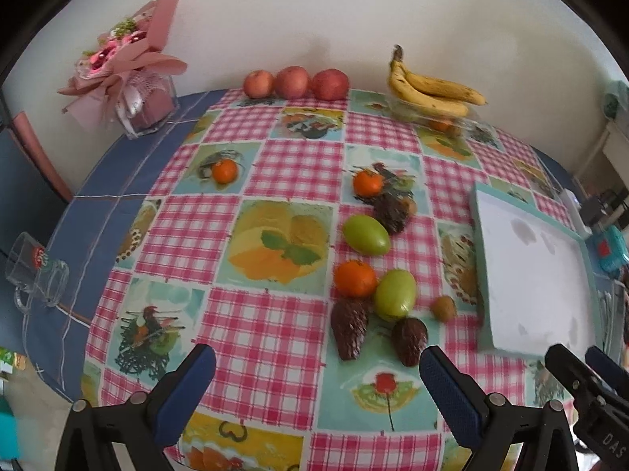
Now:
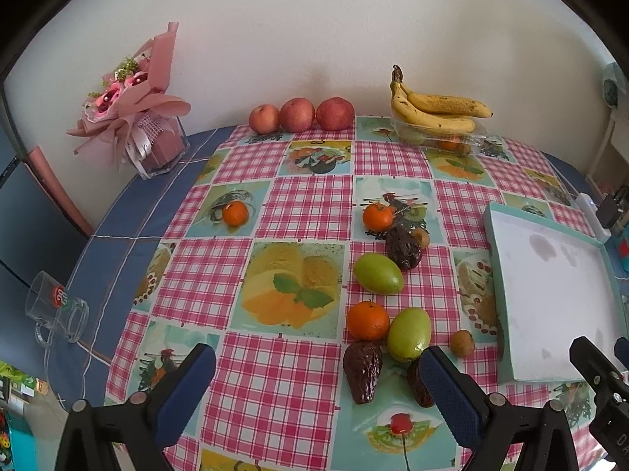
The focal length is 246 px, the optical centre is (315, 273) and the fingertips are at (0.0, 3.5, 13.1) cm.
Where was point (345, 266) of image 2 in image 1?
[333, 227]
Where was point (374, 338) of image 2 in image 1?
[362, 295]
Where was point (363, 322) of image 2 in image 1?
[352, 280]
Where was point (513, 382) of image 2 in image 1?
[492, 352]
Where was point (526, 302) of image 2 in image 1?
[505, 280]
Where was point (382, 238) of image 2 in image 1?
[370, 204]
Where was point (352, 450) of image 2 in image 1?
[338, 409]
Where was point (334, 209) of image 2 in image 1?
[324, 173]
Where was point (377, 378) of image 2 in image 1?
[364, 336]
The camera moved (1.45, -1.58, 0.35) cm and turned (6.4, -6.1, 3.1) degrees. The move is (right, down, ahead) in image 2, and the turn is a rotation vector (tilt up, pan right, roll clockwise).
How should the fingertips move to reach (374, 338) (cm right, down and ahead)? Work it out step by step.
Same point in image 1: (362, 295)
Lens distortion: too large to triangulate
Depth ≈ 20.4 cm
Right of the camera ≈ 5.1 cm
Down from the camera ≈ 5.6 cm
Offset = (right, down, depth) - fingertips = (5.1, 5.6, 20.4) - (0.0, 3.5, 13.1) = (5.1, 2.1, 7.3) cm
Would the fingertips close on that exact spot? no
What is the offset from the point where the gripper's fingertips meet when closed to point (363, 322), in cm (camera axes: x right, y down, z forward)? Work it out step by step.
Same point in image 1: (352, 280)
Lens distortion: too large to triangulate
Depth ≈ 20.6 cm
Right of the camera ≈ 4.2 cm
Down from the camera ≈ 4.2 cm
Offset = (right, down, depth) - fingertips = (4.2, 4.2, 20.6) - (0.0, 3.5, 13.1) = (4.2, 0.7, 7.5) cm
Would the fingertips close on that exact spot? no
